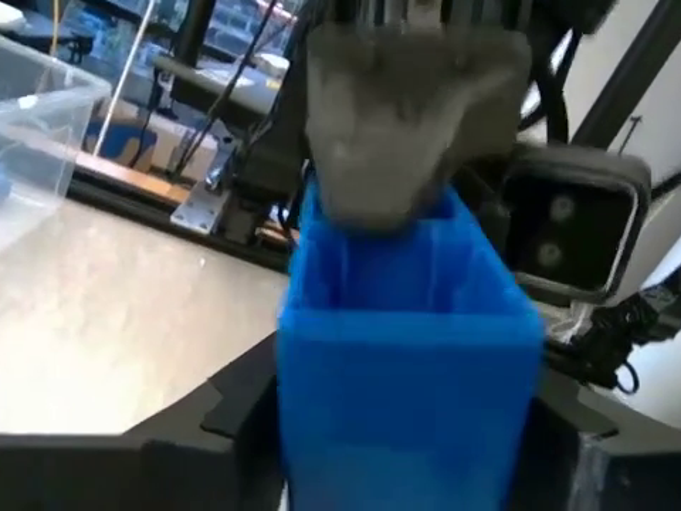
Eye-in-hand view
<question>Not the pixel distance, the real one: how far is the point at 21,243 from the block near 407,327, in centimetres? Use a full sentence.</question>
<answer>Measured point to point, the point at 21,243 and the block near 407,327 are 48.0 centimeters apart.</answer>
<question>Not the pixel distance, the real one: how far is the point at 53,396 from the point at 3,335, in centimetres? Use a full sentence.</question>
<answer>Measured point to point, the point at 53,396 and the point at 3,335 are 6.9 centimeters apart.</answer>
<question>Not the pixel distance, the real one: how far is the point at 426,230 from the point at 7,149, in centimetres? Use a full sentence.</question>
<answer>Measured point to point, the point at 426,230 and the point at 7,149 are 37.0 centimeters apart.</answer>
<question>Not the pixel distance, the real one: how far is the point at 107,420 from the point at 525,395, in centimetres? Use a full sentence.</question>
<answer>Measured point to point, the point at 107,420 and the point at 525,395 are 31.3 centimeters apart.</answer>
